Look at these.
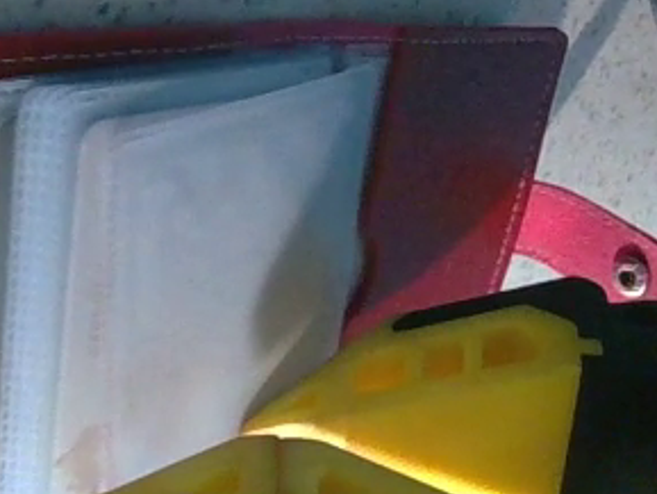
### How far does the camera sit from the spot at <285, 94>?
0.137 meters.

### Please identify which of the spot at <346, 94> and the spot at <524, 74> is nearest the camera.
The spot at <346, 94>.

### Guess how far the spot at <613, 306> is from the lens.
0.158 meters.

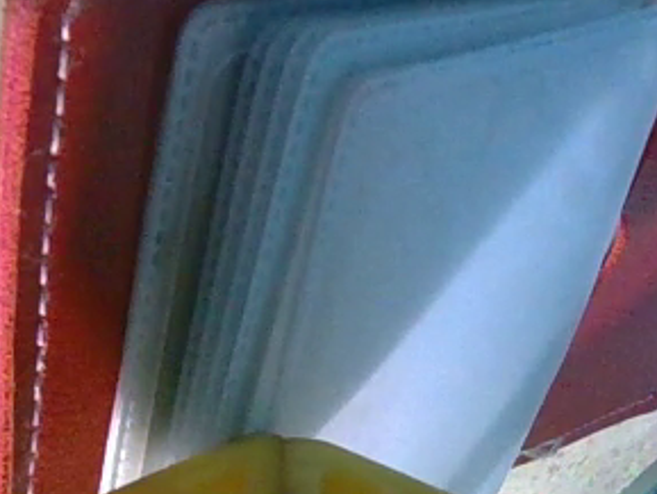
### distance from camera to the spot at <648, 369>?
0.206 meters.

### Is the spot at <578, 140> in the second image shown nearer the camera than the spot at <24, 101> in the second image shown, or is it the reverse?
The spot at <24, 101> in the second image shown.

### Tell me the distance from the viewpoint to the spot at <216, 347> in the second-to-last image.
0.146 meters.

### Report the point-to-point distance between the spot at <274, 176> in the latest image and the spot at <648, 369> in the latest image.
0.159 meters.

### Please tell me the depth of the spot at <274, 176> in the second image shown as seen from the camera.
0.070 meters.

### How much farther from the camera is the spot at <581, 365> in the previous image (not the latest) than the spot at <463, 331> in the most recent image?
0.039 meters.

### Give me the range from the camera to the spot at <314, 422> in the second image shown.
0.094 meters.

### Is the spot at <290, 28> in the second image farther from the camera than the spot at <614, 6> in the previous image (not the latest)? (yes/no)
No.

